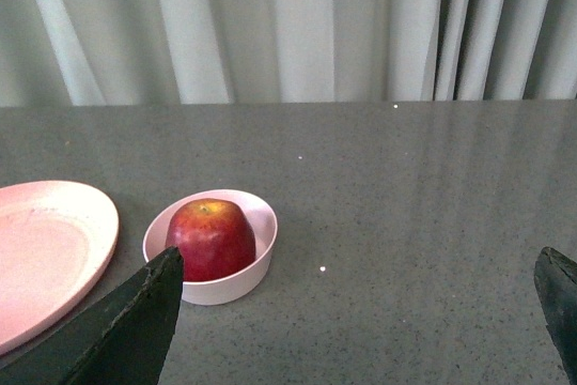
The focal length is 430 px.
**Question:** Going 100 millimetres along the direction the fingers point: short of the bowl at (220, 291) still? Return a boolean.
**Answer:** True

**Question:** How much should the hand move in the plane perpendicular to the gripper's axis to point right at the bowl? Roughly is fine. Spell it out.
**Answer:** Ninety-five millimetres to the left / two hundred millimetres down.

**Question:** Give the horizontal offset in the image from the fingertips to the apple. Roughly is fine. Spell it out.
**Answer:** One hundred one millimetres to the left.

